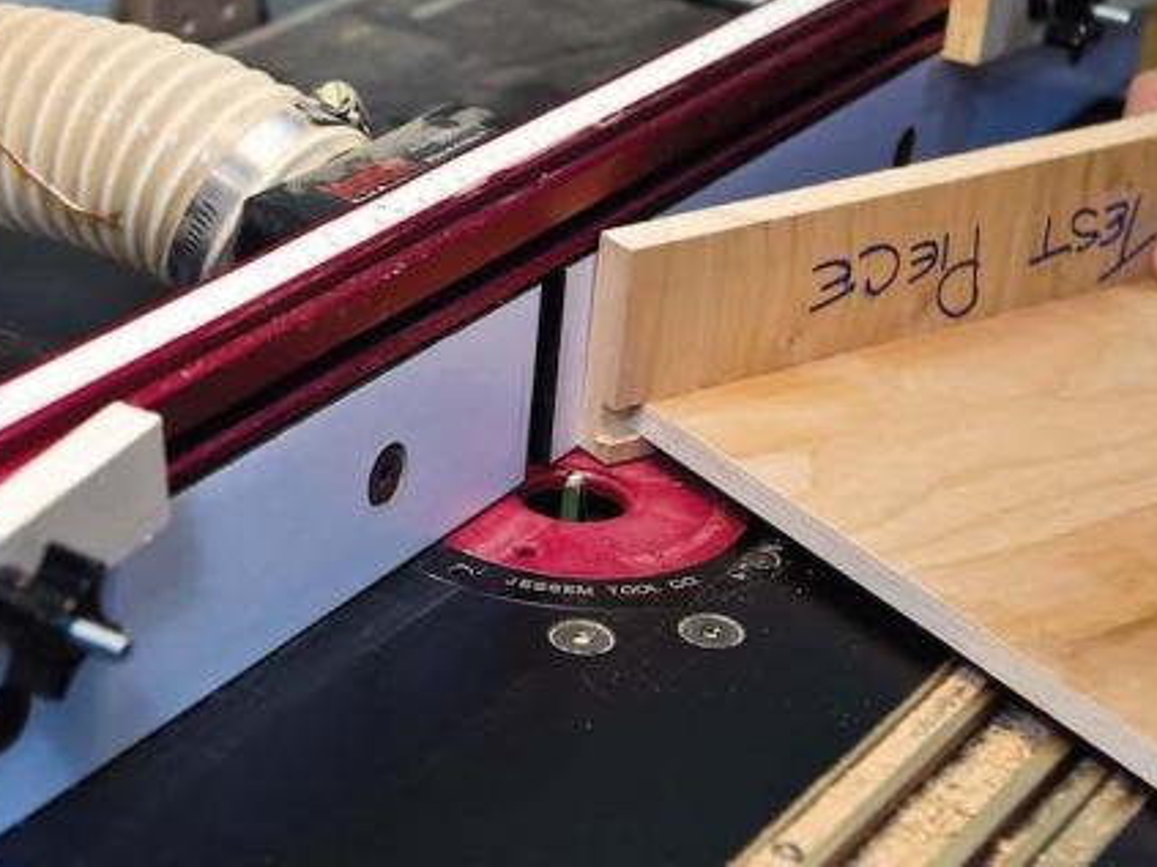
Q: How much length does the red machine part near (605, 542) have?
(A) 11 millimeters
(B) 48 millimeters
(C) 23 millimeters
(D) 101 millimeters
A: (D)
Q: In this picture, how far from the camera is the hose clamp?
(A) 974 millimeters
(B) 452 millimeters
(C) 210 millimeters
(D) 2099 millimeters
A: (A)
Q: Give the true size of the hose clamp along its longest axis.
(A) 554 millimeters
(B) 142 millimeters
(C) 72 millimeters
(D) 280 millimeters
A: (C)
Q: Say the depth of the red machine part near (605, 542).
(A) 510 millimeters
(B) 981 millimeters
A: (B)
